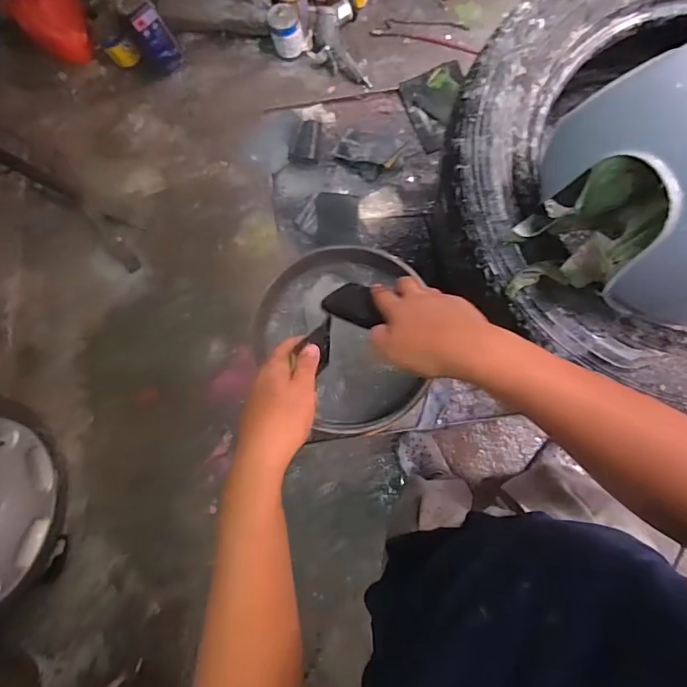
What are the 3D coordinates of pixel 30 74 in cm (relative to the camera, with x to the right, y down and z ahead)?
(-109.5, -94.4, 163.7)

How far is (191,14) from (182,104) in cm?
28.9

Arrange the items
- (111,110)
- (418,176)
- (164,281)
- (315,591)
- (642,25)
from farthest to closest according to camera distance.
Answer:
(111,110) → (164,281) → (315,591) → (418,176) → (642,25)

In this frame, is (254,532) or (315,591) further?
(315,591)

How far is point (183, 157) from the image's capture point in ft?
5.391

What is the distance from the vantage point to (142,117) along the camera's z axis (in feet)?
5.572

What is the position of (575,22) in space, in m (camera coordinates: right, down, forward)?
(0.309, -0.428, 0.597)

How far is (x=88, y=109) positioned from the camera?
170.5cm

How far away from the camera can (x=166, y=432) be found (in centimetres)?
161.4

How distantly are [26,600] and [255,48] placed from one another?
6.556 ft

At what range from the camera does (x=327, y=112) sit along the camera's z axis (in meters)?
0.837

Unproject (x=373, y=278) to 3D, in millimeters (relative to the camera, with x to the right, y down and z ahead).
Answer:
(40, -84, 592)

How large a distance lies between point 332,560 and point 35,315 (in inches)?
51.35

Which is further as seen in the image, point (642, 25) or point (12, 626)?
point (12, 626)

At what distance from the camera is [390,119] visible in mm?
836

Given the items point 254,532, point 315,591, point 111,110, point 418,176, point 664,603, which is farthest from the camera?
point 111,110

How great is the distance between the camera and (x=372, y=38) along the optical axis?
5.245ft

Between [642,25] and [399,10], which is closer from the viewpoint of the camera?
[642,25]

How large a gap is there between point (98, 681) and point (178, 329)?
1.124 meters

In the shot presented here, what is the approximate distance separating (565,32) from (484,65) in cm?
11.8

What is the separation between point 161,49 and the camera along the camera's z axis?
5.027 feet

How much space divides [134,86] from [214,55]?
1.029 ft

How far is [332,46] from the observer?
1516 millimetres
